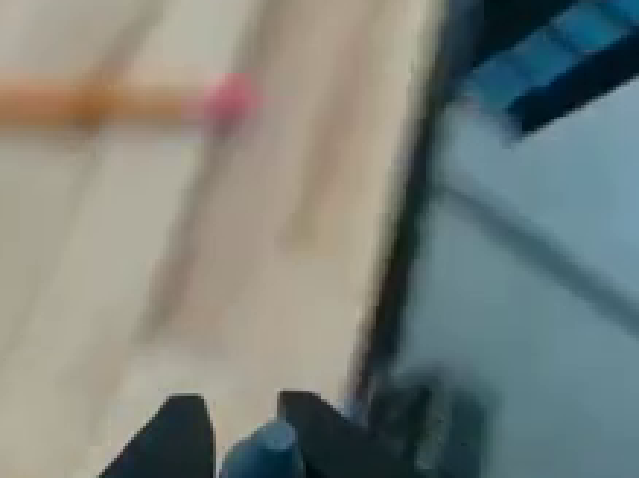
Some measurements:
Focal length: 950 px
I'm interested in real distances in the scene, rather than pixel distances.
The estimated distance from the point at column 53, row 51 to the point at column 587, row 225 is 1.705 m.
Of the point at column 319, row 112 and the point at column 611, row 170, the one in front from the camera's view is the point at column 319, row 112.
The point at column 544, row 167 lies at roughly 1.949 m from the camera.
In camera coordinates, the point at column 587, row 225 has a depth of 1.958 m.
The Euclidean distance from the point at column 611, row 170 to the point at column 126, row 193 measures 1.843 m.
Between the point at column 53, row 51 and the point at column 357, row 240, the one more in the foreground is the point at column 53, row 51.
